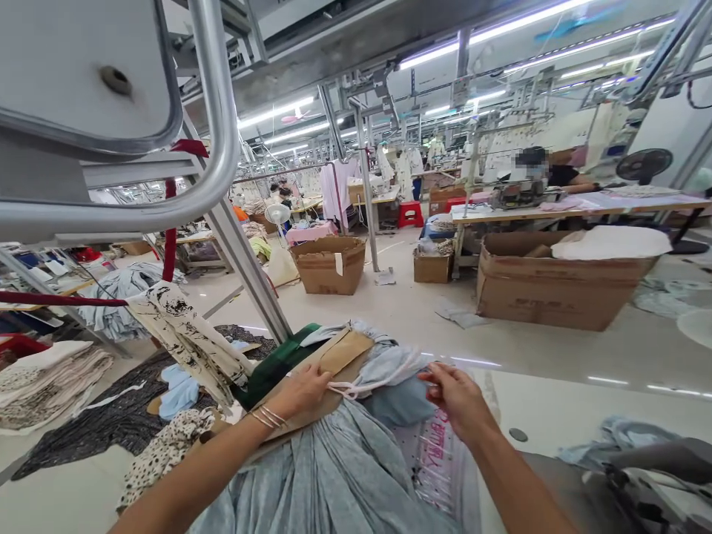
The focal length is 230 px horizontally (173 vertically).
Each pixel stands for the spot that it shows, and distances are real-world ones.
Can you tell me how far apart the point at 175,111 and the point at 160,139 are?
0.03 metres

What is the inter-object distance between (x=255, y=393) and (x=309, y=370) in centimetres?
24.7

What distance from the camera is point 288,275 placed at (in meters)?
2.54

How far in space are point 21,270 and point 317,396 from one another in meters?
2.25

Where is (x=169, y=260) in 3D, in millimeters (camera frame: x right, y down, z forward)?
(-362, -19, 384)

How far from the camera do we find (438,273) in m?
2.29

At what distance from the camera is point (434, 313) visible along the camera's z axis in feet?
6.72

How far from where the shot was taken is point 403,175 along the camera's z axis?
4527mm

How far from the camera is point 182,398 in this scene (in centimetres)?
127.4

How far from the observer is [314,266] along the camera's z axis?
80.07 inches

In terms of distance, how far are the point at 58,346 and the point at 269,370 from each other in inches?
101.01

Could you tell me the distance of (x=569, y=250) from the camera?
188.4cm

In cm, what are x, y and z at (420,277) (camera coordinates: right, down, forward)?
(54.5, 12.4, 230.4)

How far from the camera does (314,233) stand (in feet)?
10.32

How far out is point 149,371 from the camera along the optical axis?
5.071 ft

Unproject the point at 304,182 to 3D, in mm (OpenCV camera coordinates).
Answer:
(-1017, -2221, 4529)
